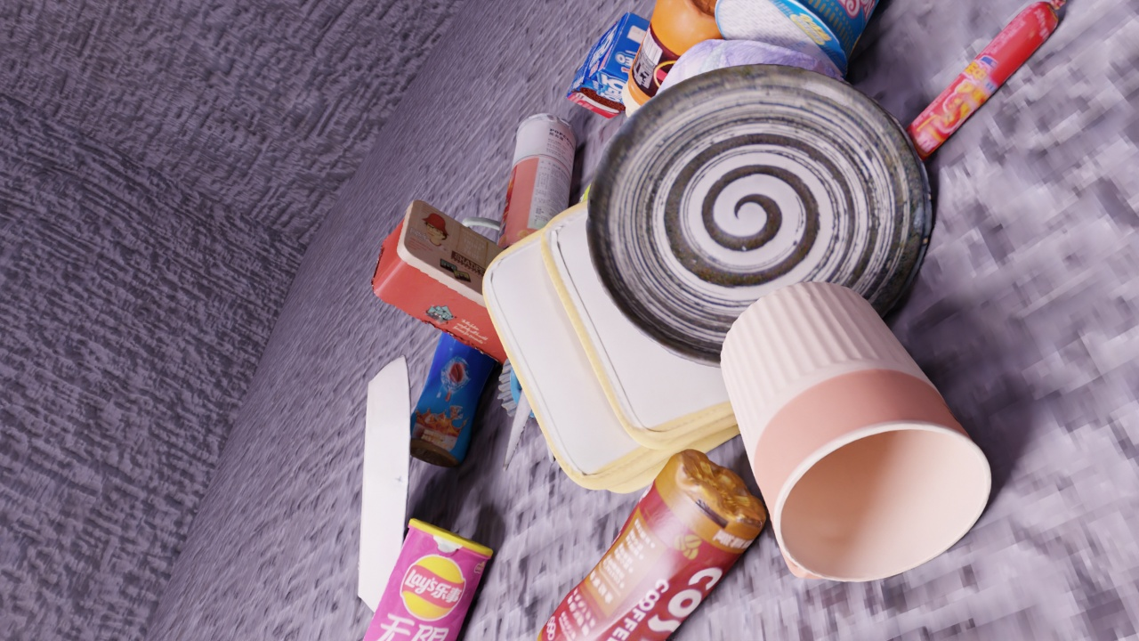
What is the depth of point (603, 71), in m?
0.76
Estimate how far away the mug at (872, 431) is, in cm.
36.0
